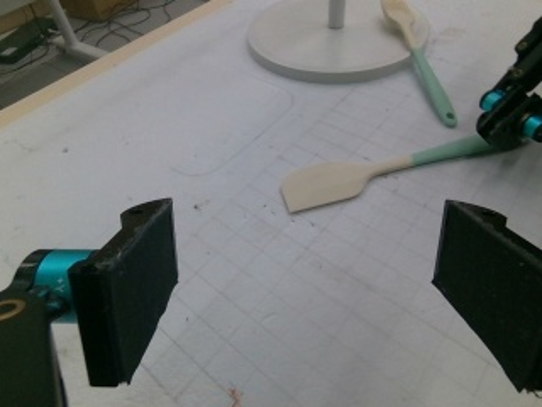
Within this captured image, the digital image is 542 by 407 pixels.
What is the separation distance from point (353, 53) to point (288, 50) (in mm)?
69

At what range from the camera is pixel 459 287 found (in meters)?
0.093

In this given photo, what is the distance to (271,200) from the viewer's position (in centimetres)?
27.7

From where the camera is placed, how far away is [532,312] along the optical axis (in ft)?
0.223

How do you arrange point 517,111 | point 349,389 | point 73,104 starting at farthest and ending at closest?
point 73,104
point 517,111
point 349,389

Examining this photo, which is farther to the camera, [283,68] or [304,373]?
[283,68]

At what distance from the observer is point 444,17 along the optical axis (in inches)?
17.42

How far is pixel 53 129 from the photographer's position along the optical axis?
0.360 m

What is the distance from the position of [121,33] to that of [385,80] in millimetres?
1948

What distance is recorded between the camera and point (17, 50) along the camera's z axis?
1810mm

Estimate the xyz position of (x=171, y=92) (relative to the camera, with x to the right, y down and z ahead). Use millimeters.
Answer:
(-104, -116, 385)

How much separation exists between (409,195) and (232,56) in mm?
267

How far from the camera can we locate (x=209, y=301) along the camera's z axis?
0.747 ft

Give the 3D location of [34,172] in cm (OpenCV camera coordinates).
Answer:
(-20.7, -2.7, 32.1)

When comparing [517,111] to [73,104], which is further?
[73,104]

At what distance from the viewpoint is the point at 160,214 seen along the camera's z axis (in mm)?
91

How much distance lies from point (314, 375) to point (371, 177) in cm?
15.3
